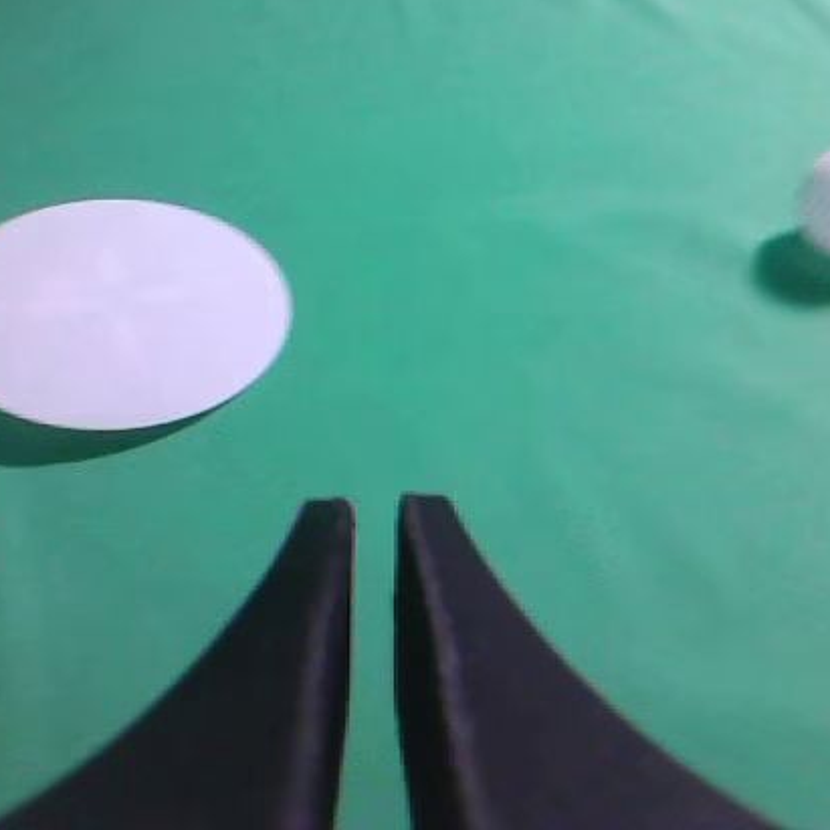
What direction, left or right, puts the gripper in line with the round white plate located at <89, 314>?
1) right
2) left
2)
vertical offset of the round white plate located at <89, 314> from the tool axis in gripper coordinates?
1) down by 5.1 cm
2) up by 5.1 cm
1)
